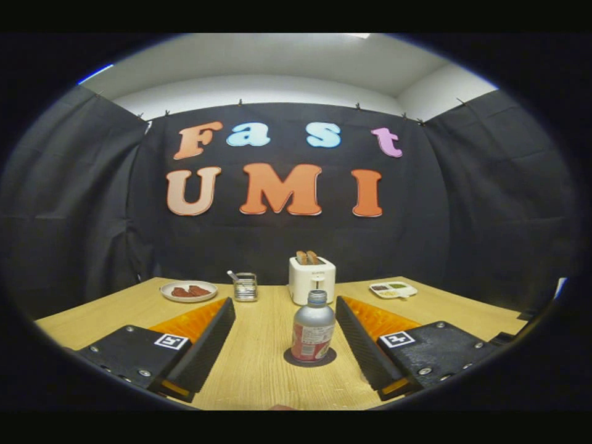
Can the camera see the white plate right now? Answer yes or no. Yes
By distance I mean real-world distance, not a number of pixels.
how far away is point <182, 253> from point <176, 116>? Roughly 1013 millimeters
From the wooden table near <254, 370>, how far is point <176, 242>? Roughly 900 millimeters
